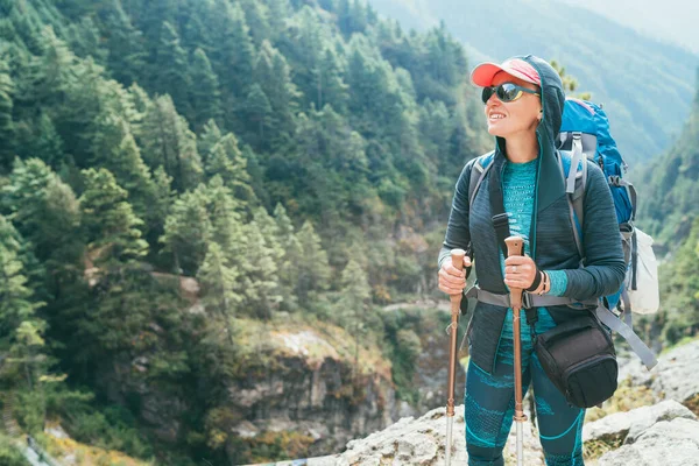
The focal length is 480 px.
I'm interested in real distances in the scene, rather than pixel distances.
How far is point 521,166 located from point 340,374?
26862mm

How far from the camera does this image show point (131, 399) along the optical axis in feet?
75.8

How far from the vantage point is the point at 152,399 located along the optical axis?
23.3 m

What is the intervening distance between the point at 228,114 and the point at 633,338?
41918 millimetres

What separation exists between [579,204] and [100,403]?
984 inches

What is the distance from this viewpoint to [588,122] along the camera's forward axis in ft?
8.55

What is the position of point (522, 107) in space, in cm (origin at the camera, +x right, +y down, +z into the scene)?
(84, -61, 236)

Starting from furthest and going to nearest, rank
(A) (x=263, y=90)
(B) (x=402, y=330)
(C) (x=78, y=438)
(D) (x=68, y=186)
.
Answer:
(A) (x=263, y=90) > (B) (x=402, y=330) > (D) (x=68, y=186) > (C) (x=78, y=438)

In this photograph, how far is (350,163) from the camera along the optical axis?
143ft

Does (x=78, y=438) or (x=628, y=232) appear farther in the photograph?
(x=78, y=438)

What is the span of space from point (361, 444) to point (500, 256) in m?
2.77

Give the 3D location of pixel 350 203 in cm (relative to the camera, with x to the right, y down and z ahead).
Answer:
(5, -255, 4141)

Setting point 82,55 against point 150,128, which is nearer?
point 150,128

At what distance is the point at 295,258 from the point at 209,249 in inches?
279

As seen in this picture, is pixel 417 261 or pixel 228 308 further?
pixel 417 261

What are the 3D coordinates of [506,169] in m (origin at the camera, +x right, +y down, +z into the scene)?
(0.83, -0.33, 2.54)

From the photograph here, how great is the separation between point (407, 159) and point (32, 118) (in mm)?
30925

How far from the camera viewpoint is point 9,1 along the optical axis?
109 feet

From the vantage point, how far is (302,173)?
4062 centimetres

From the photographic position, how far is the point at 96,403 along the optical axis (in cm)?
2198

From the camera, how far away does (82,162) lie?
29.4 metres

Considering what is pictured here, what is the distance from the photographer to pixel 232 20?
148 feet

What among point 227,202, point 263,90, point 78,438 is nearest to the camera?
point 78,438
